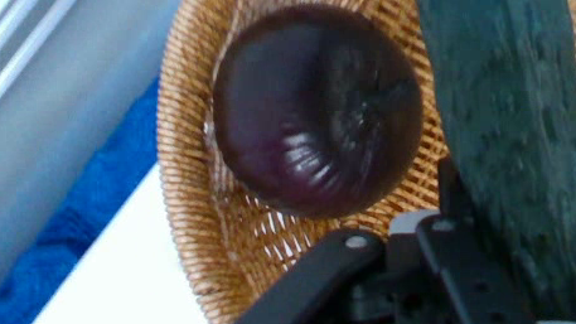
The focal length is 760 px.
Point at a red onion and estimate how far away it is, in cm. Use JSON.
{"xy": [318, 110], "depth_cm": 26.2}
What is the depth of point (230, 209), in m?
0.296
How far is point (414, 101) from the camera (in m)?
0.283
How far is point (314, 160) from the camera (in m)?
0.263
